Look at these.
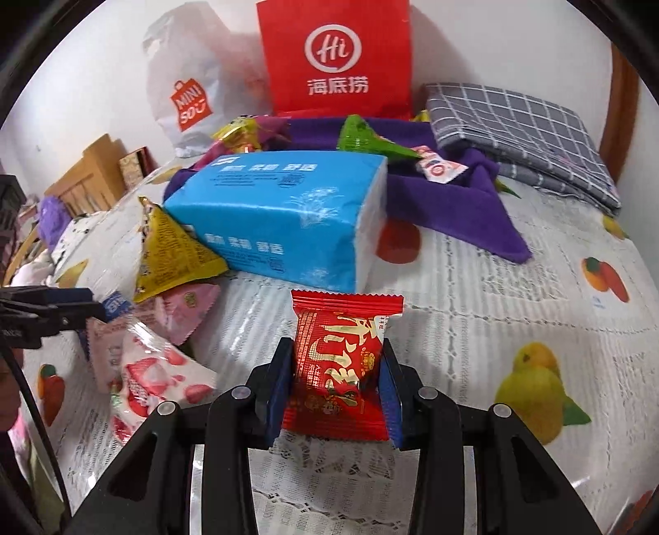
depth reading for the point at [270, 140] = 10.5 in
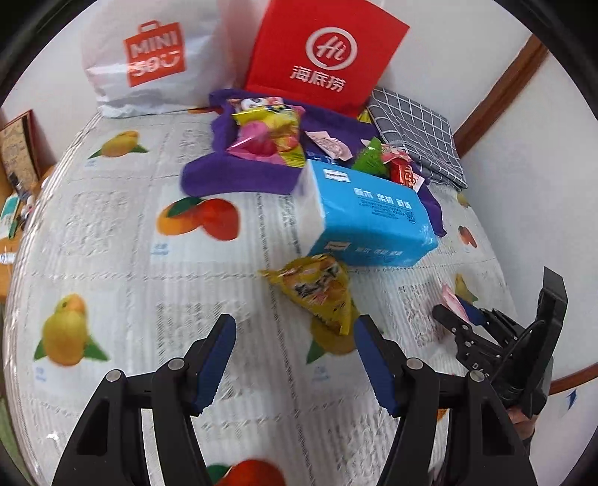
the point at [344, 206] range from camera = 7.5 in
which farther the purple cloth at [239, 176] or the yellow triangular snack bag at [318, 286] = the purple cloth
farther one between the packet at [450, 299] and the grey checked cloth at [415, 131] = the grey checked cloth
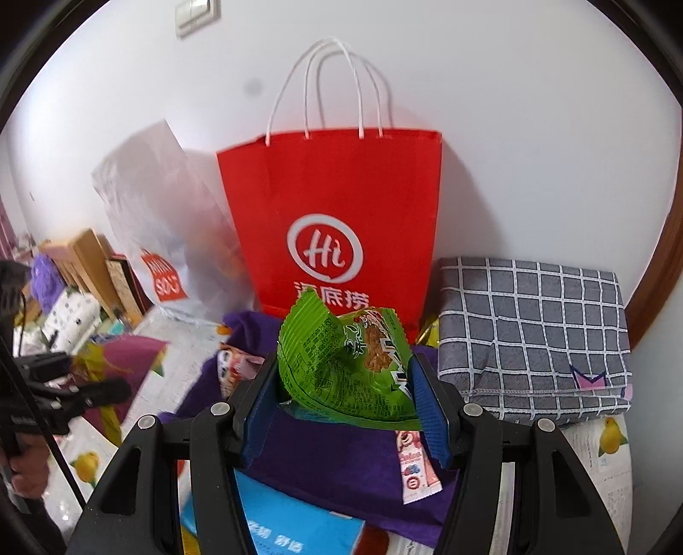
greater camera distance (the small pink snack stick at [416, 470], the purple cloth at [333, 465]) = the purple cloth
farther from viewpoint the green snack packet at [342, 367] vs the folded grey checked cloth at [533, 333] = the folded grey checked cloth
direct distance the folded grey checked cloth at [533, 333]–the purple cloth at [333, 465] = 11.6 in
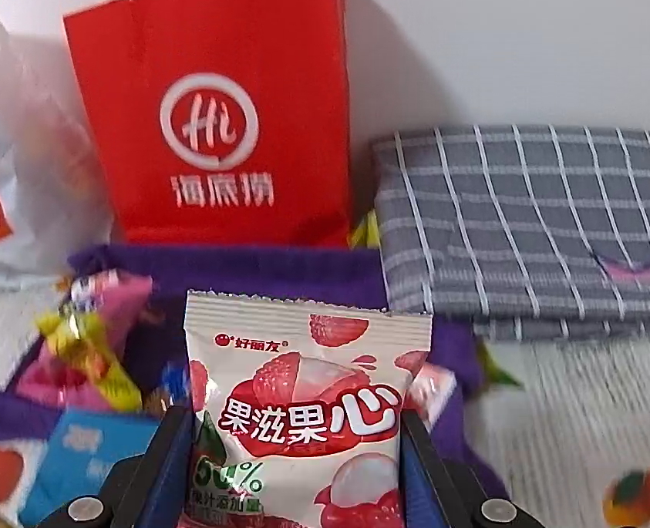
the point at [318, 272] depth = 16.6 in
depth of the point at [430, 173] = 17.9 in
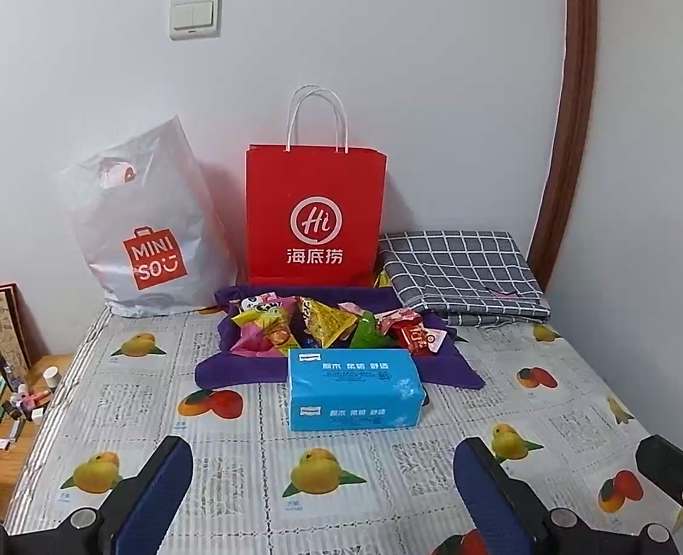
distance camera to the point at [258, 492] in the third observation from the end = 6.6 in
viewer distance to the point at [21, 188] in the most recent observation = 21.3 in
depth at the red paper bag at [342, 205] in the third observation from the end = 9.3 in
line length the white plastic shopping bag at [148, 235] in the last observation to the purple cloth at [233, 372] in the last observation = 10.2 in
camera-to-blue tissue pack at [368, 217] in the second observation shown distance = 7.7 in
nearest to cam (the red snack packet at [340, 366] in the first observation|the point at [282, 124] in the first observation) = the red snack packet at [340, 366] in the first observation
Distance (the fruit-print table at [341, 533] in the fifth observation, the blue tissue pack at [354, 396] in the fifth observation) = 5.9 in
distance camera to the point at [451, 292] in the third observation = 13.0 in
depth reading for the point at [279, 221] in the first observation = 5.1 in
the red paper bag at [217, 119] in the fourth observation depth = 14.6 in
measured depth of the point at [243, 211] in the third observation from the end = 10.5 in
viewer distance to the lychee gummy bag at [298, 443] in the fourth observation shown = 3.8 in
